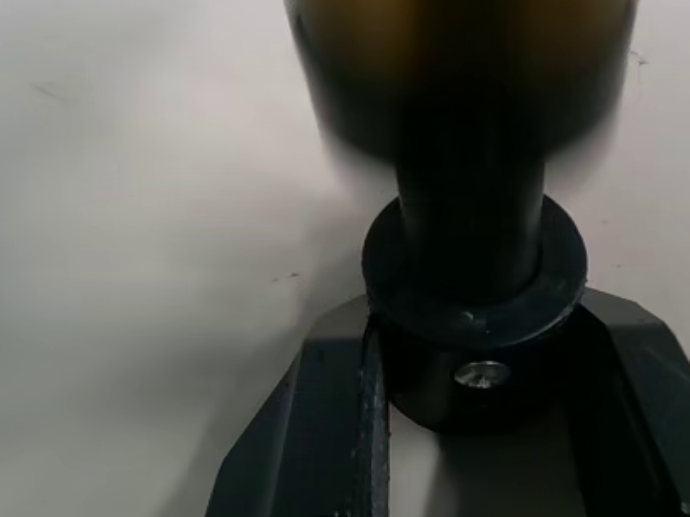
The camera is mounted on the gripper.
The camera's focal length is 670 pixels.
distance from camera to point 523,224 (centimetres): 6.9
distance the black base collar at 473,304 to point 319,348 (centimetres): 1.9
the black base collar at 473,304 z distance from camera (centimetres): 7.7
